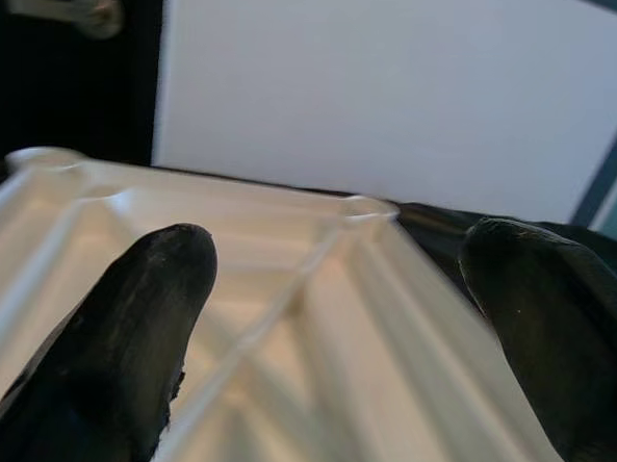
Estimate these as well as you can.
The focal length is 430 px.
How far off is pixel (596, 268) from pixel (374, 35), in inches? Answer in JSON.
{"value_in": 23.0}
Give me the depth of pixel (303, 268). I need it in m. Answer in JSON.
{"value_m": 0.334}
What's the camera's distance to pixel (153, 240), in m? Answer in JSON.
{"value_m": 0.081}
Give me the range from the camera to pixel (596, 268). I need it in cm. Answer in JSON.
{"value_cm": 6.9}
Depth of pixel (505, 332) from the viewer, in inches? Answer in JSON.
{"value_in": 3.4}
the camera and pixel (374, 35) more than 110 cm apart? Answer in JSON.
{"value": false}
